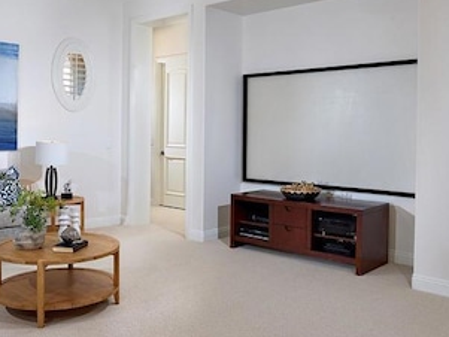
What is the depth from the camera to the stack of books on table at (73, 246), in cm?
364.9
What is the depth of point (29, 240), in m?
3.676
